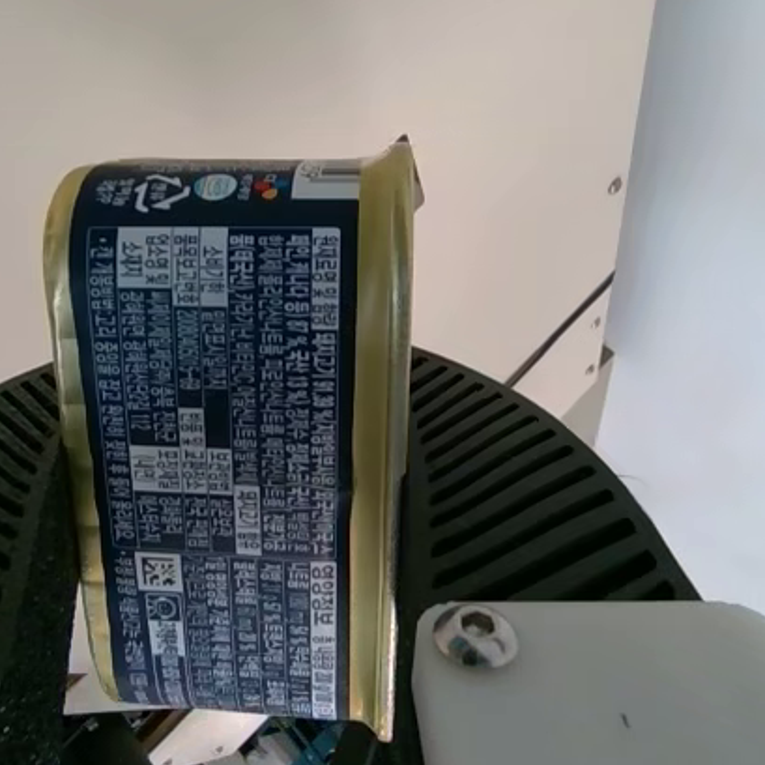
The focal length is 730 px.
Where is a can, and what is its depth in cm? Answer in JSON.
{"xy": [229, 298], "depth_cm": 9.6}
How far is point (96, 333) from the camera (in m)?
0.099
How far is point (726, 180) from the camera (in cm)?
54.3
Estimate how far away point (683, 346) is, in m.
0.666
